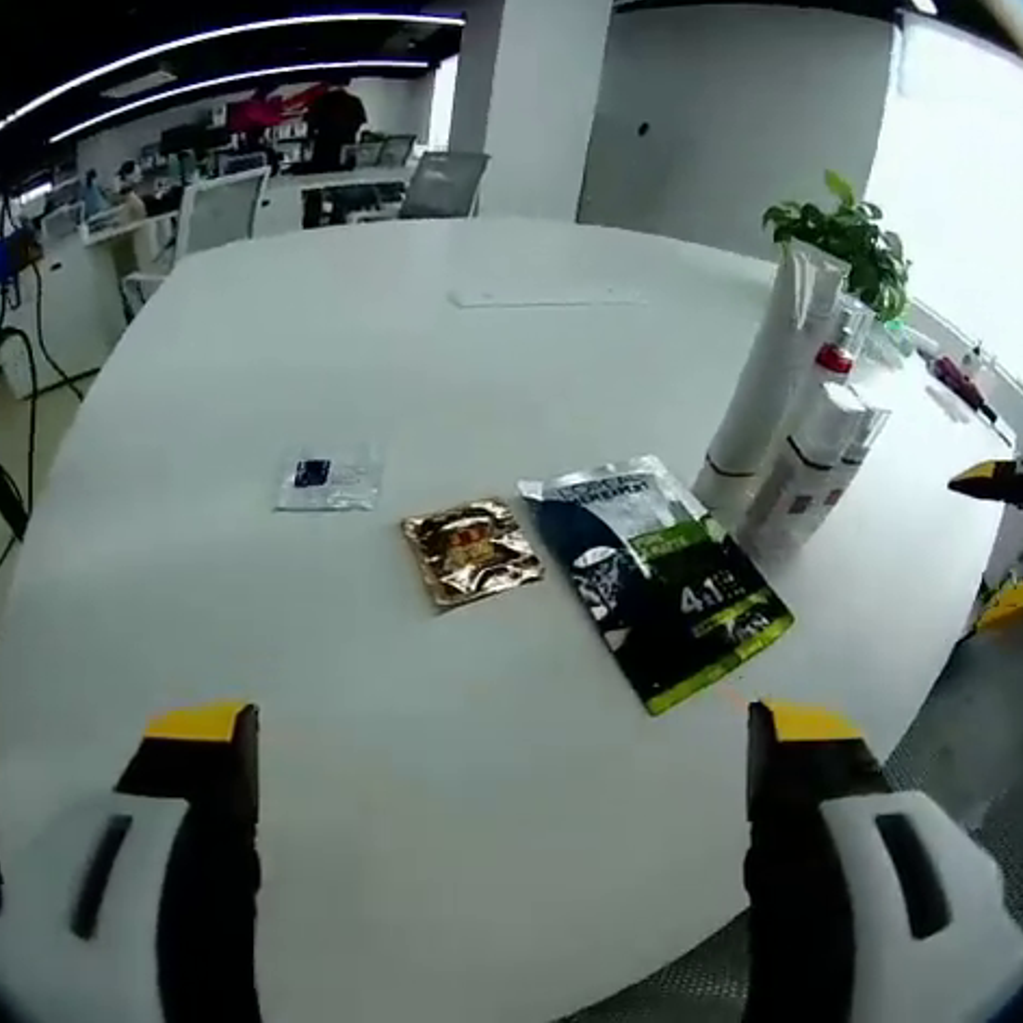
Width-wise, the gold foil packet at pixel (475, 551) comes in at 2.3 inches.
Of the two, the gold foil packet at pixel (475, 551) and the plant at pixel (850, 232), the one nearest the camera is the gold foil packet.
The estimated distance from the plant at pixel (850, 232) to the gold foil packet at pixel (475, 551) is 40.6 inches.
